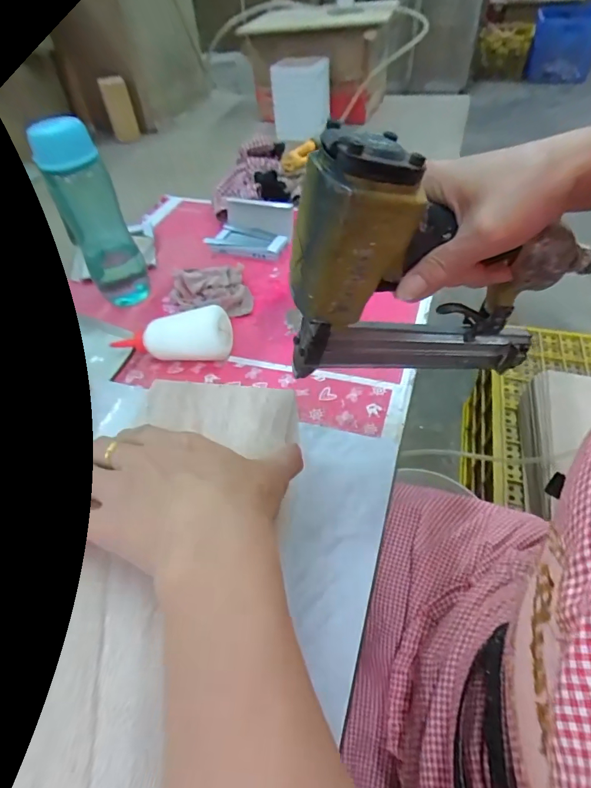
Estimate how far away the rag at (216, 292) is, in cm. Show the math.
Opposite edges: (169, 296), (252, 296)
Physical size ≈ 12.1 cm
Size in the image = 252 − 169 = 83 px
Focal length ≈ 430 px
Depth = focal length × physical size / size in the image = 430 × 12.1 / 83 = 62.7 cm
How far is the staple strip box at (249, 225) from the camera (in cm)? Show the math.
Opposite edges: (205, 238), (290, 238)
Physical size ≈ 14.3 cm
Size in the image = 290 − 205 = 85 px
Depth = focal length × physical size / size in the image = 430 × 14.3 / 85 = 72.3 cm
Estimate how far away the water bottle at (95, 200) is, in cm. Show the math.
Opposite edges: (46, 119), (134, 306)
Physical size ≈ 27.6 cm
Size in the image = √((134 − 46)² + (306 − 119)²) = 207 px
Depth = focal length × physical size / size in the image = 430 × 27.6 / 207 = 57.3 cm
